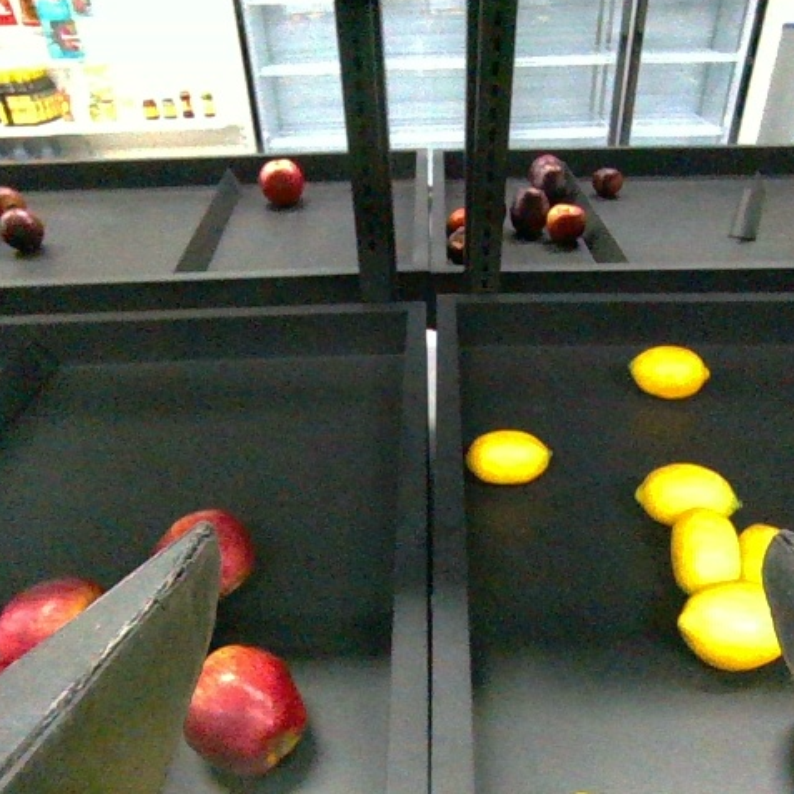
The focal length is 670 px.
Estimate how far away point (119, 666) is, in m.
0.07
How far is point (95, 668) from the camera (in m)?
0.07
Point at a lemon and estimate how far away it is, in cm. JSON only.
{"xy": [505, 456], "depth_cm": 67.8}
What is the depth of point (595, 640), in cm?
54.0
